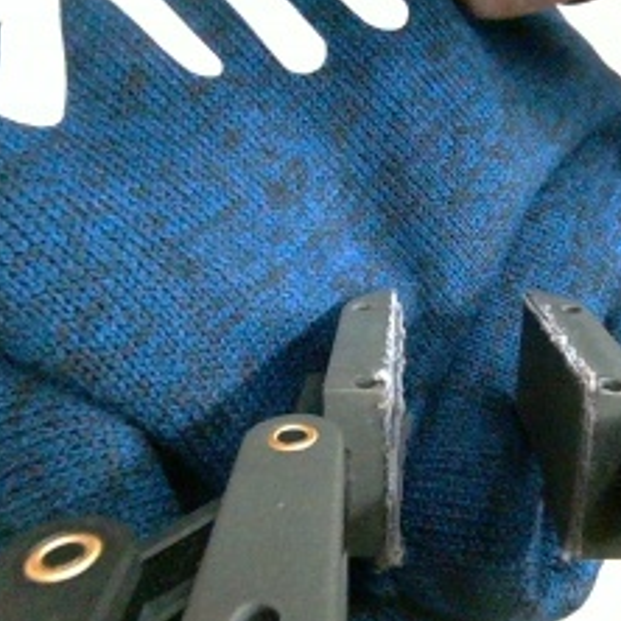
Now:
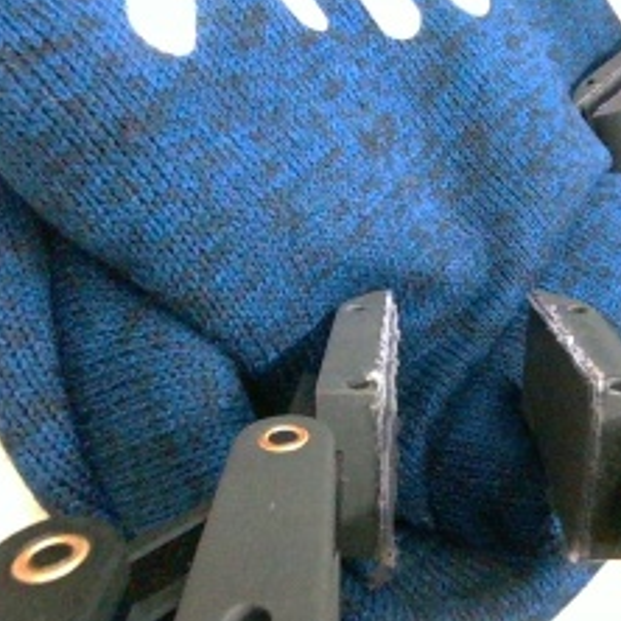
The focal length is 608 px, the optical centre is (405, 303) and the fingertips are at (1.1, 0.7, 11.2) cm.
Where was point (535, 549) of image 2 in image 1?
[475, 620]
